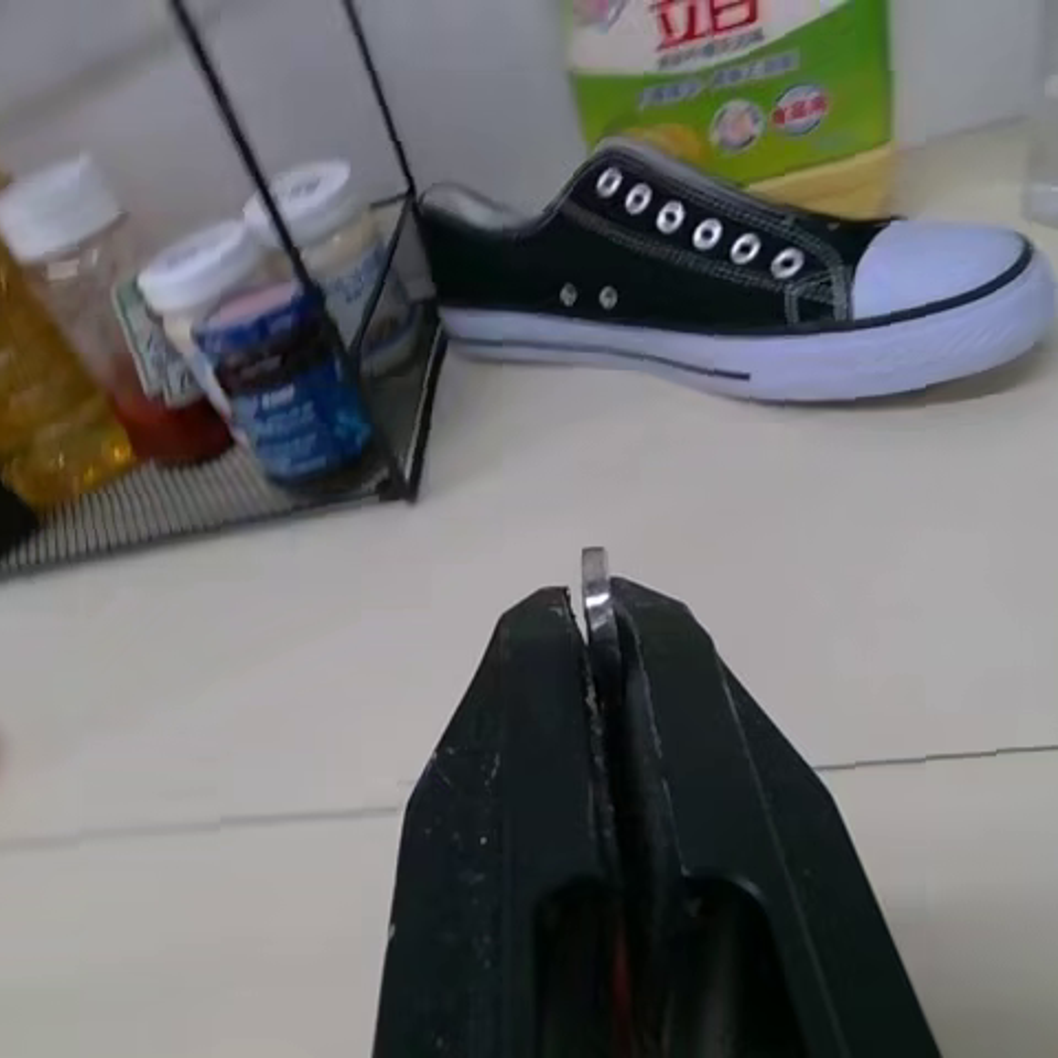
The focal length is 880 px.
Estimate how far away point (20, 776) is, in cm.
31.6
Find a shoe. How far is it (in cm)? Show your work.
Pixel: (691, 281)
Edges: (422, 229), (1049, 325)
Size in the image = √((1049 − 422)² + (325 − 229)²) = 634 px
Actual size ≈ 27.4 cm
Distance = focal length × actual size ÷ size in the image = 880 × 27.4 ÷ 634 = 38.0 cm
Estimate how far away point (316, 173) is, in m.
0.422
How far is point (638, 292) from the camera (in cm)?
36.6
